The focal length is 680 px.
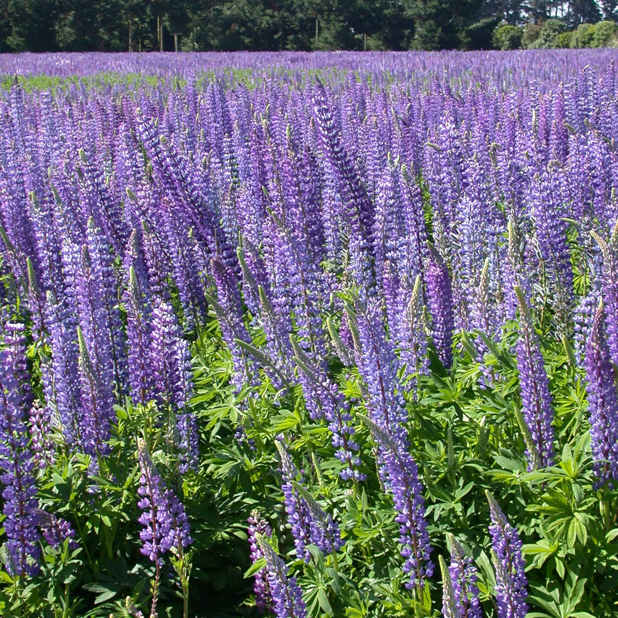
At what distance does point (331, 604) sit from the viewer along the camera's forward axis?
254cm

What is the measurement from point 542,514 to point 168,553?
1.59 metres

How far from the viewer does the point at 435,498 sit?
2.74 m

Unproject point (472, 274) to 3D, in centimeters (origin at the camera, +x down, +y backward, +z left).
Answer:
(-19, -362, -88)

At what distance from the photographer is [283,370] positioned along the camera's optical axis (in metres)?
3.35

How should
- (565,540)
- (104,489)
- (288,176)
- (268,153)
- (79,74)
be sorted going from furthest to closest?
(79,74)
(268,153)
(288,176)
(104,489)
(565,540)

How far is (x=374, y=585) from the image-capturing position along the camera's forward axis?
8.33 ft

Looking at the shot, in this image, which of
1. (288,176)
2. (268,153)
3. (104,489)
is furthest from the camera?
(268,153)

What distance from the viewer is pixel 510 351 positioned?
3.53 metres

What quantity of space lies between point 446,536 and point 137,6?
49.0m

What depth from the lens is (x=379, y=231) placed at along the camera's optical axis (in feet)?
13.3

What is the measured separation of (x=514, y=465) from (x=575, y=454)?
0.77ft

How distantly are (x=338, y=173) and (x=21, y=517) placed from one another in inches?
106

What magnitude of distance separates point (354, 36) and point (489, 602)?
157 ft

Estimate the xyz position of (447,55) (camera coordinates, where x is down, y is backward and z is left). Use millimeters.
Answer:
(-8523, -22683, -4651)

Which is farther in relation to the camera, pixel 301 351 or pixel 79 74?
pixel 79 74

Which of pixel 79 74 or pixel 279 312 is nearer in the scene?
pixel 279 312

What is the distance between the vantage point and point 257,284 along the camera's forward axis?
365cm

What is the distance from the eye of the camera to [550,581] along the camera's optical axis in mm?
2539

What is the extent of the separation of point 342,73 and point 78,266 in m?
16.1

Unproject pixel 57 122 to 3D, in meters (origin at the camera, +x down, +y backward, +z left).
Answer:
(-2.30, -8.34, 3.11)

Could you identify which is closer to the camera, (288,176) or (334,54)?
(288,176)

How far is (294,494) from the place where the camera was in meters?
2.51
